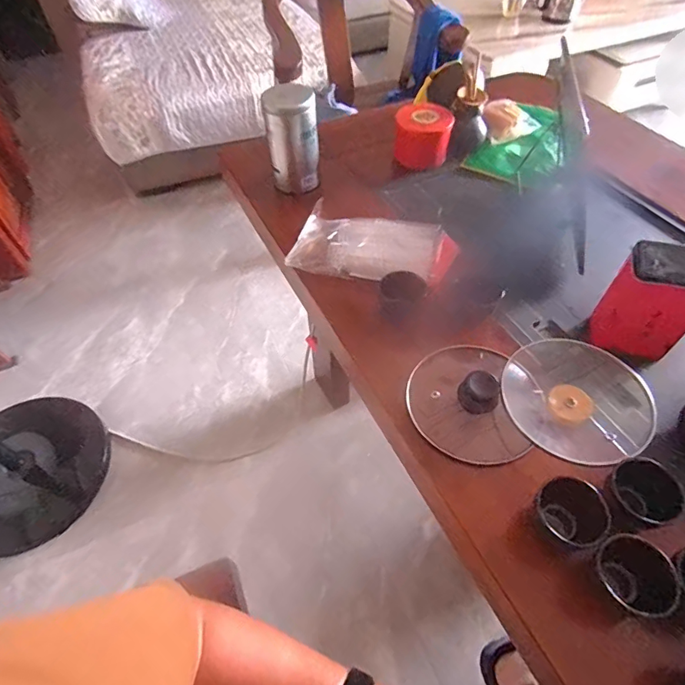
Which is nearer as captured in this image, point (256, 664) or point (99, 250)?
point (256, 664)

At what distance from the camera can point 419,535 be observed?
1087 millimetres

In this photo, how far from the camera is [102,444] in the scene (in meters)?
1.25

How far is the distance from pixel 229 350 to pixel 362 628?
85.3 centimetres

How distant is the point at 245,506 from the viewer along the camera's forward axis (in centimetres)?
113.9

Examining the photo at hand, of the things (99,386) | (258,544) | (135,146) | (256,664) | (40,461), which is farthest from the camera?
(135,146)

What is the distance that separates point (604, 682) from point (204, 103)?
1973 millimetres

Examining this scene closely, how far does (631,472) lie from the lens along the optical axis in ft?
1.45

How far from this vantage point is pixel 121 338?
4.854 feet

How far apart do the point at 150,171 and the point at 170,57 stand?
1.572ft

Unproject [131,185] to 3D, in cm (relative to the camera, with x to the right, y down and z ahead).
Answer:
(-95.9, -71.3, 204.1)

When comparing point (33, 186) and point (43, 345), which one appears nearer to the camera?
point (43, 345)

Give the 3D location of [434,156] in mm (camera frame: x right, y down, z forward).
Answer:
(166, -338, 816)

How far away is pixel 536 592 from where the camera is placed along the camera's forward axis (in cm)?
43.7

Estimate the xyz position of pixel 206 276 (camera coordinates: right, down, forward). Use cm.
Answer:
(-49.9, -24.2, 164.4)

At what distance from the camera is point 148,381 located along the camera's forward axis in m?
1.39

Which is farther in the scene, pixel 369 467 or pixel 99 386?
pixel 99 386

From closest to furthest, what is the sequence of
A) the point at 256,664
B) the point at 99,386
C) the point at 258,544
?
the point at 256,664
the point at 258,544
the point at 99,386

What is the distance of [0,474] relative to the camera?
1.21m

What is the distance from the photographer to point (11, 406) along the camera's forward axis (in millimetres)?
1303

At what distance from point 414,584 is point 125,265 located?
143.8 cm

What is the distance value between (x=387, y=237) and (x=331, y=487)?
736 millimetres

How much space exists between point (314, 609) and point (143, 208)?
1.72 m
